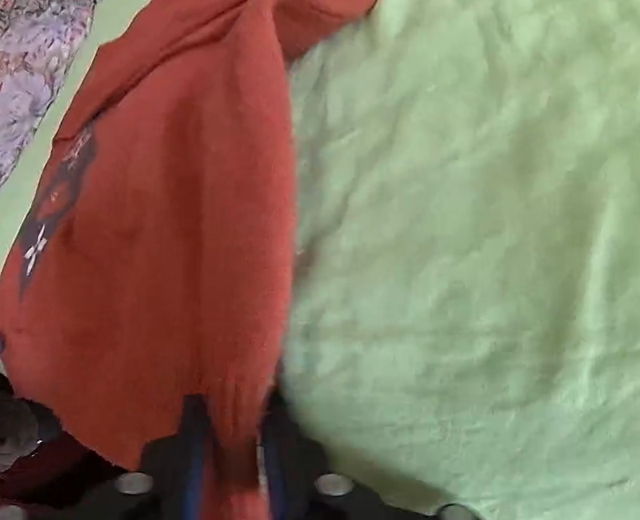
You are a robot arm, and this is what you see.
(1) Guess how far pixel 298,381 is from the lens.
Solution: It's roughly 11.3cm from the lens.
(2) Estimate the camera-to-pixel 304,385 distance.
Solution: Roughly 11.2cm.
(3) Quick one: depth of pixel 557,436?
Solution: Estimated at 7.4cm.
